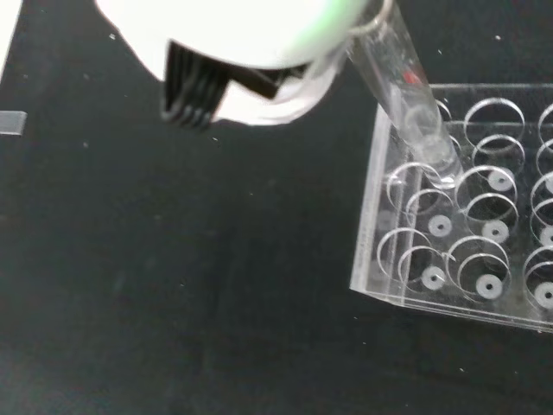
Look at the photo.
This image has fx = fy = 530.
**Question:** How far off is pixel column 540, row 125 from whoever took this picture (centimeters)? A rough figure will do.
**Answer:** It's about 23 cm away.

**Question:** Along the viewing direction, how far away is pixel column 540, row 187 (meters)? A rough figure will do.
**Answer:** It's about 0.24 m away.

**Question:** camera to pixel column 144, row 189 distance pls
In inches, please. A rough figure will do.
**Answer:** That's 13 in.

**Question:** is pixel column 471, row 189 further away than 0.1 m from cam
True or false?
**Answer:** true

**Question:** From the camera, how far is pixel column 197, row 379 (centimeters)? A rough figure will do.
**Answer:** 29 cm from the camera.

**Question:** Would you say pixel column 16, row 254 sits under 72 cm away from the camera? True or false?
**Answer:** true

